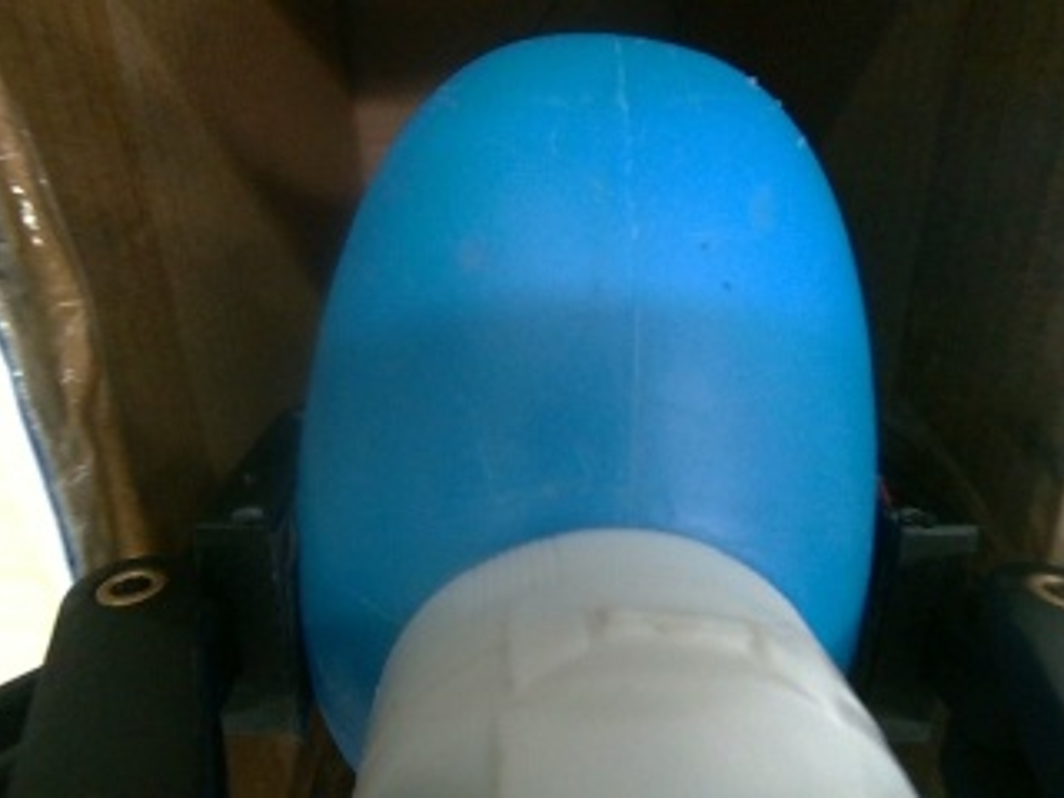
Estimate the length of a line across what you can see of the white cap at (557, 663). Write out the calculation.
True size ≈ 3.4 cm
Opposite edges: (387, 663), (829, 663)
Size in the image = 829 − 387 = 442 px
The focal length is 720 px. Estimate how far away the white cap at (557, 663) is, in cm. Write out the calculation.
Depth = focal length × true size / size in the image = 720 × 3.4 / 442 = 5.5 cm
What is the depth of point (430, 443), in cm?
6.6
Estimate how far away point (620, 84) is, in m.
0.066
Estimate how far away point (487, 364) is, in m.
0.064
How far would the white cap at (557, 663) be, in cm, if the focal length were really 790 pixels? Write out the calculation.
Depth = focal length × true size / size in the image = 790 × 3.4 / 442 = 6.1 cm
